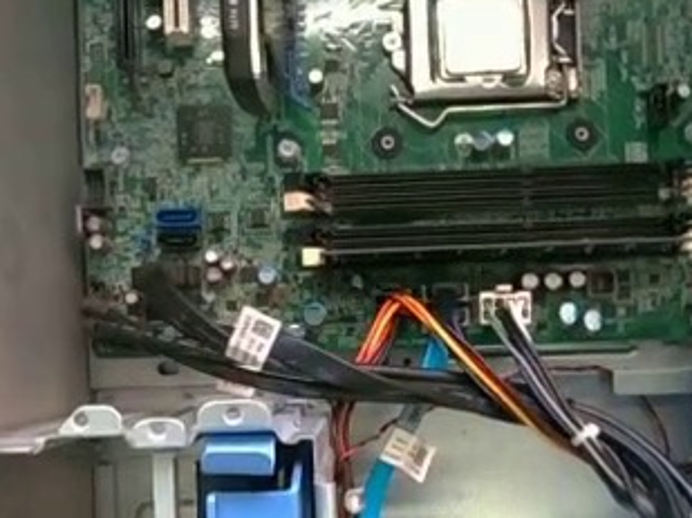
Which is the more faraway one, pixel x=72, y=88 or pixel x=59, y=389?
Pixel x=72, y=88
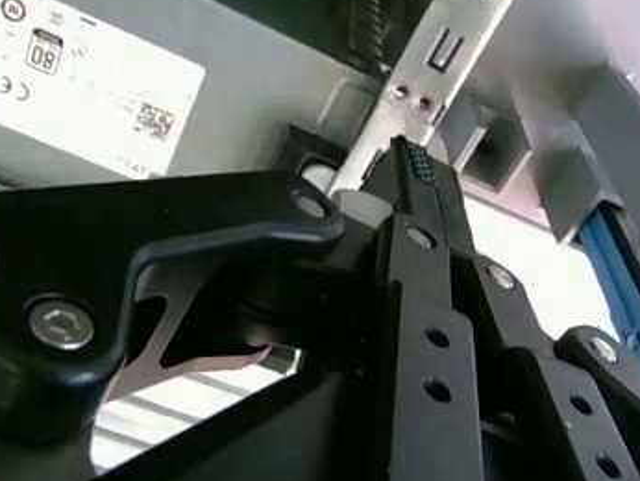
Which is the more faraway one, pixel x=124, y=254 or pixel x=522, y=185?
Pixel x=522, y=185
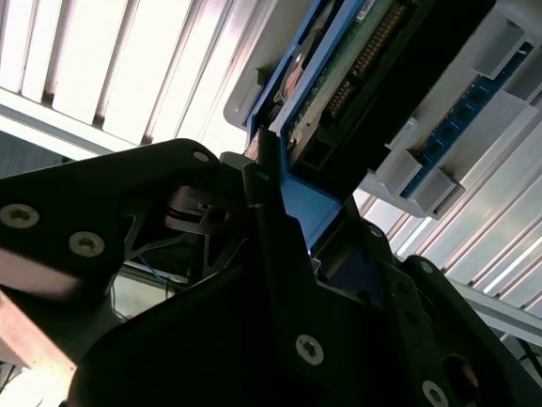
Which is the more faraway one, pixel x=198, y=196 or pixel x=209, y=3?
Pixel x=209, y=3
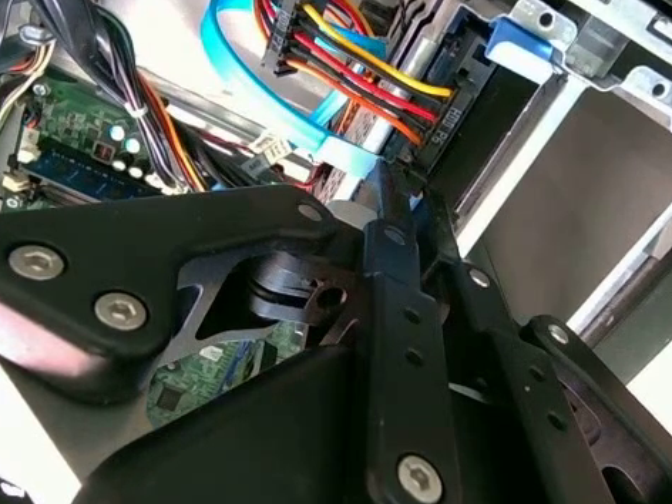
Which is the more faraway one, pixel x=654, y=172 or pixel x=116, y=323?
Pixel x=654, y=172
